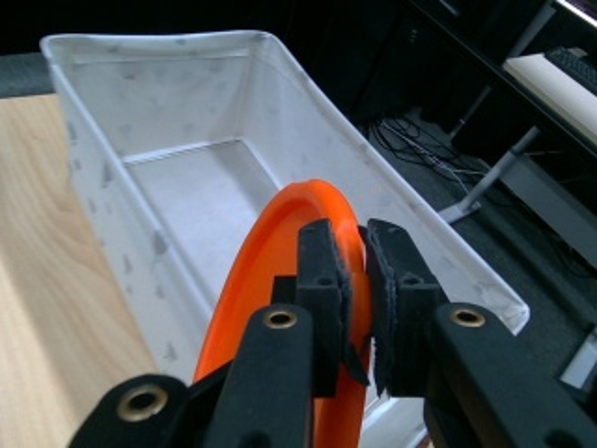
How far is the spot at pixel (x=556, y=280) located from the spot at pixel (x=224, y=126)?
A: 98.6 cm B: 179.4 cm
B
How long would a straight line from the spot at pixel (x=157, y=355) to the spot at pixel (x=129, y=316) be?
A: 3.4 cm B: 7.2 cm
B
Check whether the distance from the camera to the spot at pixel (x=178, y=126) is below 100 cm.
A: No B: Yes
B
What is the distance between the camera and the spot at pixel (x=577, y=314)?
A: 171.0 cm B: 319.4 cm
A
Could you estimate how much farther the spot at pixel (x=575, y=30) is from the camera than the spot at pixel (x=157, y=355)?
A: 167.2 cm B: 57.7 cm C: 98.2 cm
C
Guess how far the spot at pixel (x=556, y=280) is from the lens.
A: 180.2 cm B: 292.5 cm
A
